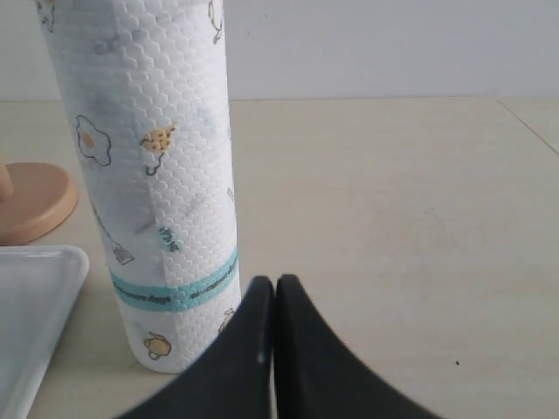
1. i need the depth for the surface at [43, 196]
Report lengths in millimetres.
432mm
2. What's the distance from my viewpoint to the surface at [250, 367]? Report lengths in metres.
0.073m
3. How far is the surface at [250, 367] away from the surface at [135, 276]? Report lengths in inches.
7.4in
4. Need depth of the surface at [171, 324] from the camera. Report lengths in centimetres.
26.3cm
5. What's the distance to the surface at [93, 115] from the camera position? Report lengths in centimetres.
19.2cm
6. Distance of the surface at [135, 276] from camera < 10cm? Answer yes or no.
No
